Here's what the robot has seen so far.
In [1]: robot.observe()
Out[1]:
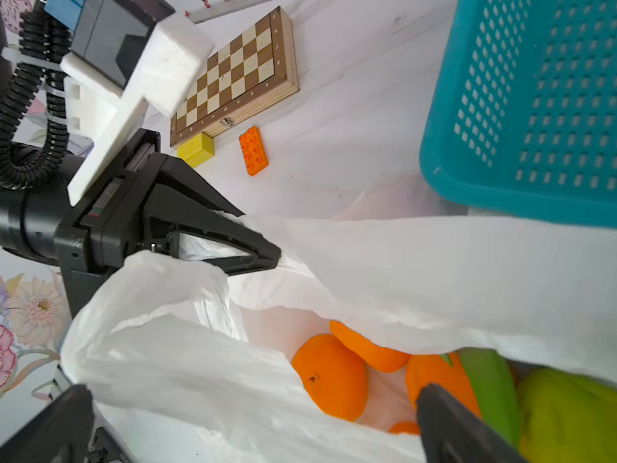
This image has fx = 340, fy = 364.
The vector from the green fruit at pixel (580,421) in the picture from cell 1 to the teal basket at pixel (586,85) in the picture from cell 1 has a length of 0.232 m.
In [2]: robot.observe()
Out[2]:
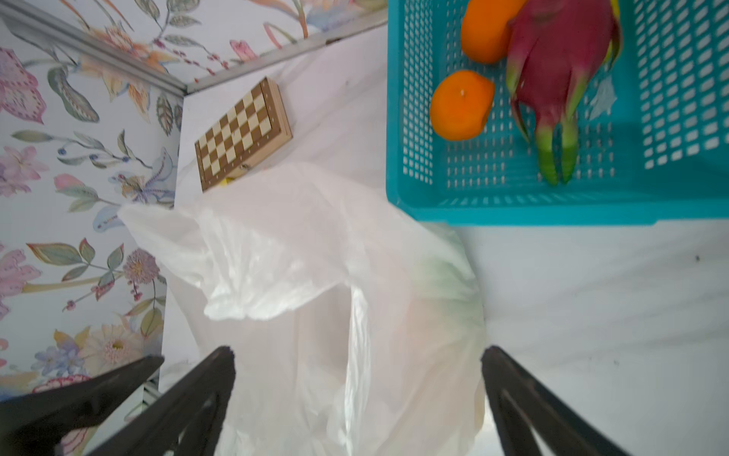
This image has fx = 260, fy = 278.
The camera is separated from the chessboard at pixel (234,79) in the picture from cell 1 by 0.481 m.
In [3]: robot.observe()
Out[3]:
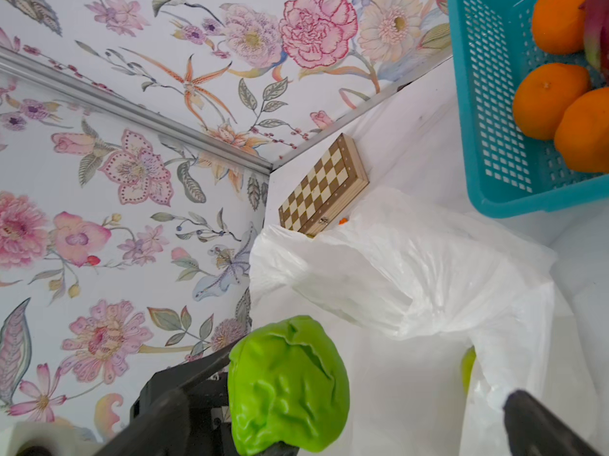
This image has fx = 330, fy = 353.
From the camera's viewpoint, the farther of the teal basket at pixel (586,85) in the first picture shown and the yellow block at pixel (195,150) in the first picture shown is the yellow block.
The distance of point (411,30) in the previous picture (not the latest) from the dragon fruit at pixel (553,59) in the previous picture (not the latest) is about 0.154 m.
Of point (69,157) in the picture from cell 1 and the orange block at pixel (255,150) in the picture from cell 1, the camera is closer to point (69,157) in the picture from cell 1.
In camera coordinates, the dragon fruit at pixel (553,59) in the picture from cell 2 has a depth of 0.230 m.
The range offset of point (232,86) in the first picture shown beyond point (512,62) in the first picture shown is 0.165 m.
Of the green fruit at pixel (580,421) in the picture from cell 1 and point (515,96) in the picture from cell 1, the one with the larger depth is point (515,96) in the picture from cell 1.
